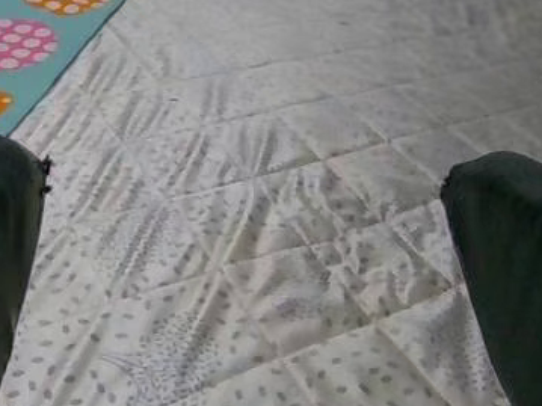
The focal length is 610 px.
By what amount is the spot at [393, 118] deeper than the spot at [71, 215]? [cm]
Approximately 21.6 cm
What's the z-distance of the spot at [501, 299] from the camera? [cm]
Approximately 9.3 cm
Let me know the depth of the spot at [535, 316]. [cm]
Approximately 8.4 cm
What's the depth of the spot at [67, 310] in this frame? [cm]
Approximately 47.5 cm
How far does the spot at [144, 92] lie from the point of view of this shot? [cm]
Approximately 70.4 cm
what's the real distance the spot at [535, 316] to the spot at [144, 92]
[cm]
Approximately 66.1 cm
